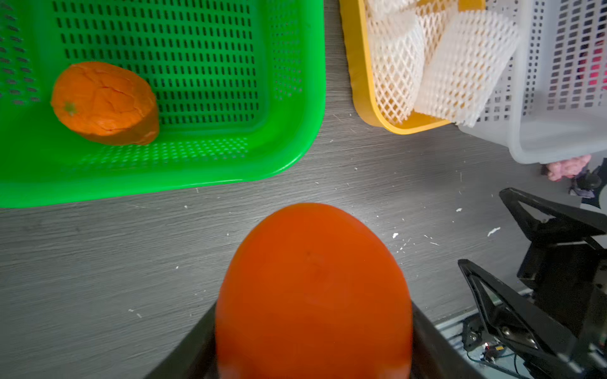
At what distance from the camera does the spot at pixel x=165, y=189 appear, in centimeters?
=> 15.1 centimeters.
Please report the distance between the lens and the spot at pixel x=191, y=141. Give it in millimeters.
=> 223 millimeters.
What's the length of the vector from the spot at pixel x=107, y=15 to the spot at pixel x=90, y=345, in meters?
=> 0.329 meters.
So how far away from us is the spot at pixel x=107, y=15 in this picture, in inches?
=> 7.7 inches.
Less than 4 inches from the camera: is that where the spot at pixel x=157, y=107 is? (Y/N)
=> N.
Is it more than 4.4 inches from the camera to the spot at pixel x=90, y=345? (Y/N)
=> Y.
